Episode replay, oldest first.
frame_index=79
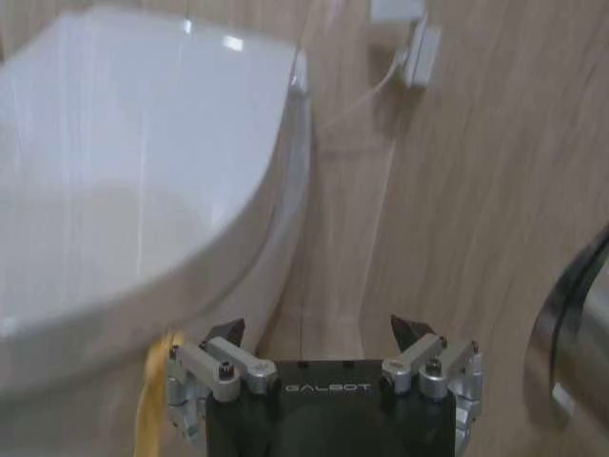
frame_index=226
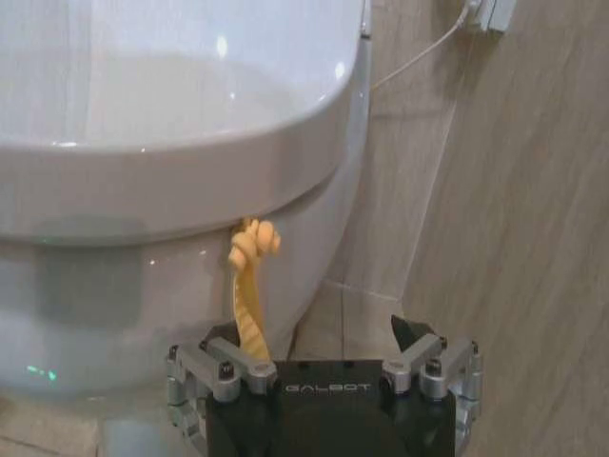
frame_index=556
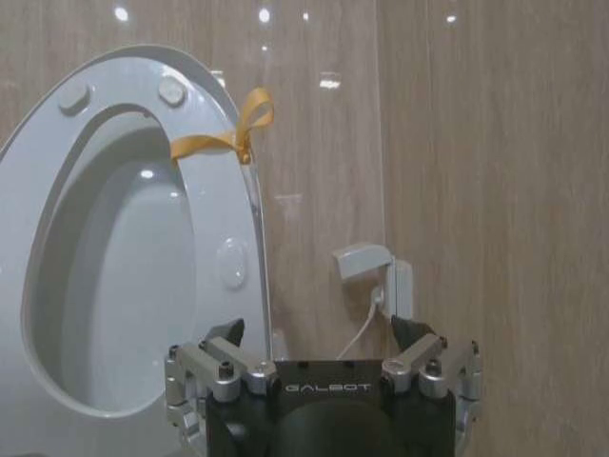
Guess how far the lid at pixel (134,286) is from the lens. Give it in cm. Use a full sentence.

In camera coordinates, the lid at pixel (134,286) has a depth of 44.3 centimeters.

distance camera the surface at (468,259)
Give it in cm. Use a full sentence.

The surface at (468,259) has a depth from the camera of 47.4 centimeters.

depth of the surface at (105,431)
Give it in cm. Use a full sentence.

From the look of it, the surface at (105,431) is 34.2 centimeters from the camera.

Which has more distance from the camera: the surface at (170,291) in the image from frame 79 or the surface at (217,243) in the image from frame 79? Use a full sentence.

Of the surface at (217,243) in the image from frame 79 and the surface at (170,291) in the image from frame 79, the more distant from the viewpoint is the surface at (217,243) in the image from frame 79.

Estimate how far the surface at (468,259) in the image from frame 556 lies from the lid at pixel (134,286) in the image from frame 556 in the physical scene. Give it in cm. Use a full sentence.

The distance of the lid at pixel (134,286) in the image from frame 556 from the surface at (468,259) in the image from frame 556 is about 49.9 centimeters.

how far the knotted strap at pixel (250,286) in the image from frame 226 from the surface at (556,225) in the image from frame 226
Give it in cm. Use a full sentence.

In the real scene, the knotted strap at pixel (250,286) in the image from frame 226 and the surface at (556,225) in the image from frame 226 are separated by 43.9 centimeters, point to point.

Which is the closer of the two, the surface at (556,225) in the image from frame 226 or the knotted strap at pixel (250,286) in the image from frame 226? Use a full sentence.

Between the surface at (556,225) in the image from frame 226 and the knotted strap at pixel (250,286) in the image from frame 226, the one more in the foreground is the knotted strap at pixel (250,286) in the image from frame 226.

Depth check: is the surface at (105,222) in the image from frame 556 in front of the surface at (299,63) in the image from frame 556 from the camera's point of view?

yes

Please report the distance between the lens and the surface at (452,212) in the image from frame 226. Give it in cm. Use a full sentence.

In camera coordinates, the surface at (452,212) in the image from frame 226 has a depth of 73.0 centimeters.

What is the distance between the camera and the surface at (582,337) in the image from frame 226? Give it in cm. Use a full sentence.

The estimated depth of the surface at (582,337) in the image from frame 226 from the camera is 35.3 centimeters.

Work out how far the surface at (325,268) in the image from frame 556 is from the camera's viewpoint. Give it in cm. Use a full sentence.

The camera's distance to the surface at (325,268) in the image from frame 556 comes out to 71.7 centimeters.

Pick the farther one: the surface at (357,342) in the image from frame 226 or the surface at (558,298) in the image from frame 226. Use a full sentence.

In terms of distance to the camera, between the surface at (357,342) in the image from frame 226 and the surface at (558,298) in the image from frame 226 the larger belongs to the surface at (357,342) in the image from frame 226.

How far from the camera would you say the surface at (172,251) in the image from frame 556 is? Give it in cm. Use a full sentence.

The surface at (172,251) in the image from frame 556 appears at a camera distance of 45.6 centimeters.

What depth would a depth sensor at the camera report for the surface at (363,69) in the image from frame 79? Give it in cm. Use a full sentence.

The depth of the surface at (363,69) in the image from frame 79 is 80.9 centimeters.

